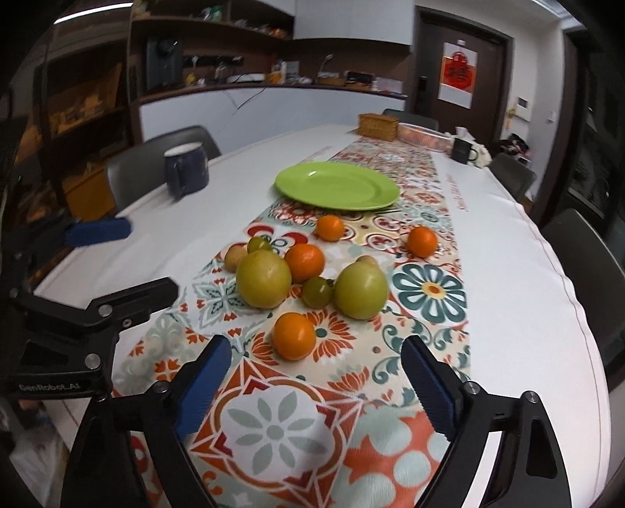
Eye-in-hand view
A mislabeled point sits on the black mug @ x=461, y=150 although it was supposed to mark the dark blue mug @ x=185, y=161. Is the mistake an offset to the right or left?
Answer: right
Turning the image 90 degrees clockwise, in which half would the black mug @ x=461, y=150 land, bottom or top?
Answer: bottom
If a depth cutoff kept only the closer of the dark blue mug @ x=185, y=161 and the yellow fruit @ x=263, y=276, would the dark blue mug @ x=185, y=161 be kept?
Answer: no
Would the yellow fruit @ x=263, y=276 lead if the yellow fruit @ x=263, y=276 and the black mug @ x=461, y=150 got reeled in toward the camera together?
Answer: yes
